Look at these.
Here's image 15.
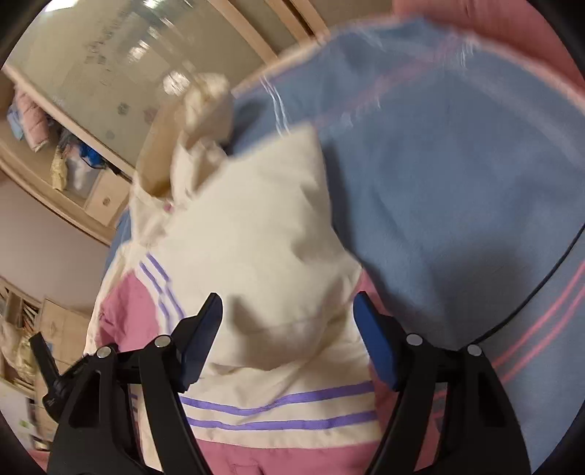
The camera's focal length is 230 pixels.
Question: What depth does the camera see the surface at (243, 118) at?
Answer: Approx. 42.0 cm.

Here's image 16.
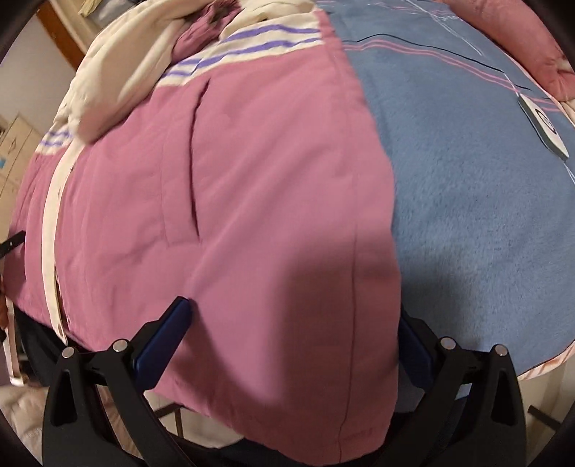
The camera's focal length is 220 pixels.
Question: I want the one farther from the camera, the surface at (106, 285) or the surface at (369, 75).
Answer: The surface at (369, 75).

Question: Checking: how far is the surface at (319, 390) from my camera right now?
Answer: Approx. 7.8 cm.

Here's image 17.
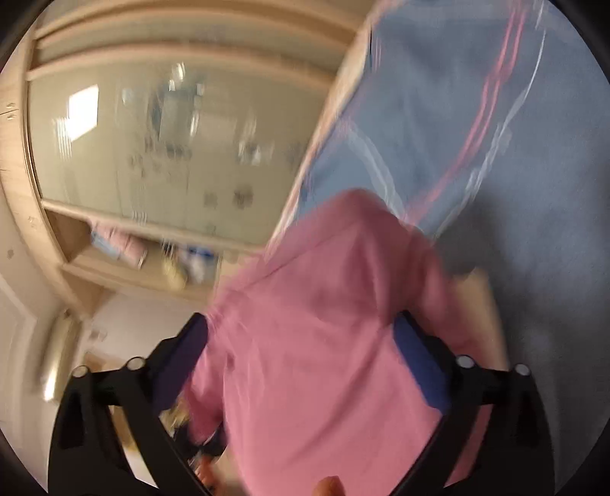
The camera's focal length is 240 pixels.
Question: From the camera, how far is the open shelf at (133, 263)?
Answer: Approx. 96.3 cm.

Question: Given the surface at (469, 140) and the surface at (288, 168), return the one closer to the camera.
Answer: The surface at (469, 140).

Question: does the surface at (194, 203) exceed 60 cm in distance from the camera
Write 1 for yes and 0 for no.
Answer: 1

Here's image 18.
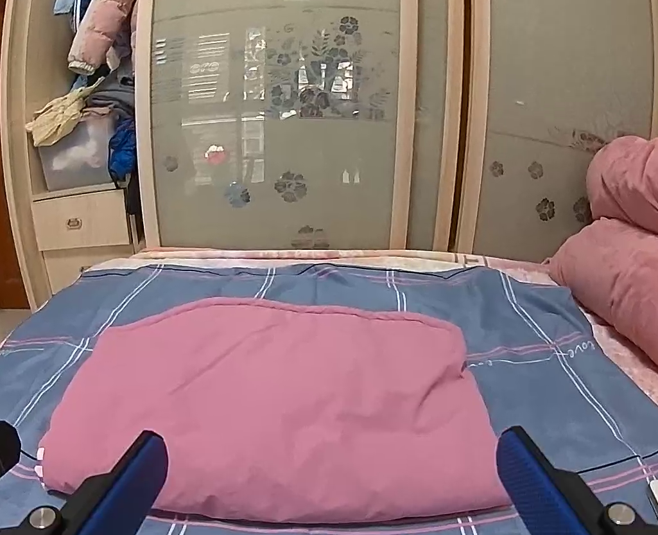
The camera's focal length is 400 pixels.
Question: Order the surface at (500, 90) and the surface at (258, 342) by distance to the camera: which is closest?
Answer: The surface at (258, 342).

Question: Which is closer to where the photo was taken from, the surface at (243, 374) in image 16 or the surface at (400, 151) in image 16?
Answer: The surface at (243, 374) in image 16.

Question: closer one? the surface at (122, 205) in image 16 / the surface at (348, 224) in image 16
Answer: The surface at (348, 224) in image 16.

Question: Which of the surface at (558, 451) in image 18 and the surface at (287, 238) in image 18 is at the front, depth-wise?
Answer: The surface at (558, 451) in image 18.

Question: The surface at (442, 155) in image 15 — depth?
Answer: Approx. 14.8 cm.

